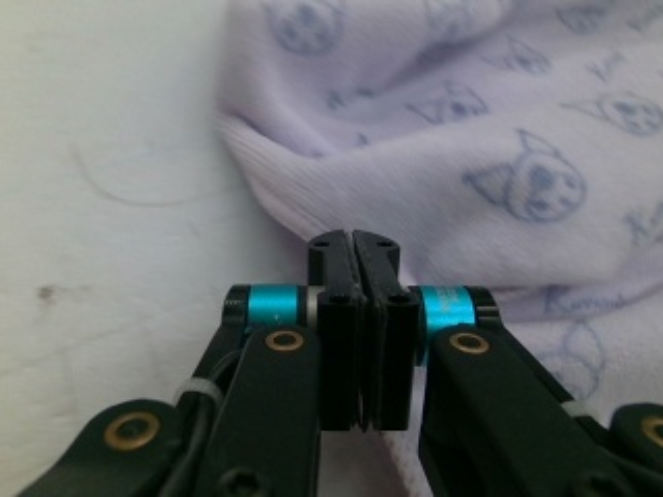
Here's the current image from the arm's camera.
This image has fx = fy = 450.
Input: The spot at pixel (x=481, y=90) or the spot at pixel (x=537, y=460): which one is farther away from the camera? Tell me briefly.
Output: That would be the spot at pixel (x=481, y=90).
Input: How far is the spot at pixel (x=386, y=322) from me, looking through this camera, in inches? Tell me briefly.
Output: About 3.0 in.
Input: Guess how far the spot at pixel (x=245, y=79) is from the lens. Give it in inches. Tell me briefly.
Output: That's 5.5 in.
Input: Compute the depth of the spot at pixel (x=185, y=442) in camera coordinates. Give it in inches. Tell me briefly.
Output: 2.2 in.
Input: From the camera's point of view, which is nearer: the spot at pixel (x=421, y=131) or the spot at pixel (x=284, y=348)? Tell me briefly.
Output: Should be the spot at pixel (x=284, y=348).
